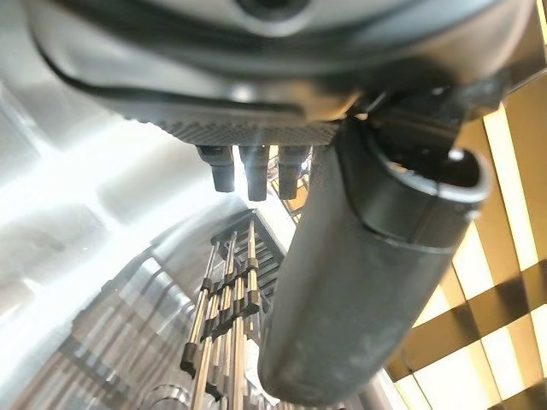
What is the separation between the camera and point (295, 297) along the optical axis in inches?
2.76

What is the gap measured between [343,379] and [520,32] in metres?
0.085

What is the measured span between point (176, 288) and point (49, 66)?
1.517 ft

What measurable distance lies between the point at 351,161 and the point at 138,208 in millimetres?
460

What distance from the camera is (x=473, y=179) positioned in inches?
2.09

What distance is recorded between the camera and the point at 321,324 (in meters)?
0.066

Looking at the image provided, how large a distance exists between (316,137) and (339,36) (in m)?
0.041

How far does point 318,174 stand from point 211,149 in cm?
7.4

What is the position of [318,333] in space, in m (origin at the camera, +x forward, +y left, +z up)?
(0.067, -0.008, -0.030)

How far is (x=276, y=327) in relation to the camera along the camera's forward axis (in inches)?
3.10

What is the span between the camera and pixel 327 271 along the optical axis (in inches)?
2.39

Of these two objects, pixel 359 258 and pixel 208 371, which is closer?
pixel 359 258

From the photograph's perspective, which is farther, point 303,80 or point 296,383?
point 296,383

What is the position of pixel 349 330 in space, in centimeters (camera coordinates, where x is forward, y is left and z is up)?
(6.4, -1.5, -2.8)

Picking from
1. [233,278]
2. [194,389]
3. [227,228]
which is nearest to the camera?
[194,389]

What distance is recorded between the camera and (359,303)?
0.197 ft

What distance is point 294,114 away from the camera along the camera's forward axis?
6.1cm

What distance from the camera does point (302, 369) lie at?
75 mm

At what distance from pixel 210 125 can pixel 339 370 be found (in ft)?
0.251

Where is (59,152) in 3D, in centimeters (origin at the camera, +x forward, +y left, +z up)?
(39.6, 34.7, 10.1)

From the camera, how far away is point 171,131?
8.0 cm

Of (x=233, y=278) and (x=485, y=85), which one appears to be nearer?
(x=485, y=85)

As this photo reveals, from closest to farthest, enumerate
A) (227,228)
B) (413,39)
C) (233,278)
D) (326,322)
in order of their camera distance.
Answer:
(413,39) → (326,322) → (233,278) → (227,228)
